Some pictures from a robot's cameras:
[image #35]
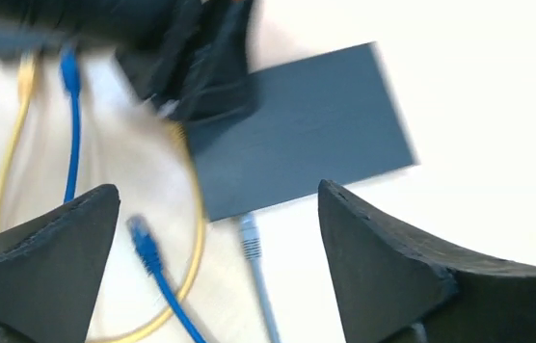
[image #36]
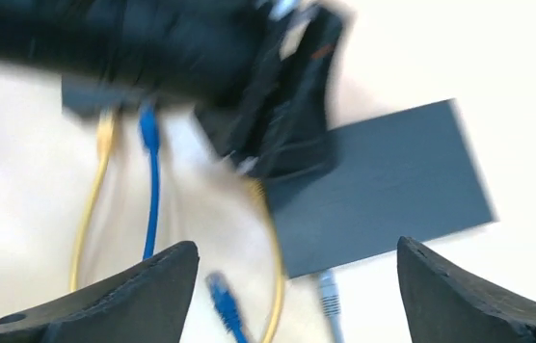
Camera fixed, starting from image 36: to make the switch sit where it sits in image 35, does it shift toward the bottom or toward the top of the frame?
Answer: toward the top
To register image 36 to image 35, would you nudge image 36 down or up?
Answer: up
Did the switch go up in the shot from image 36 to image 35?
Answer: yes
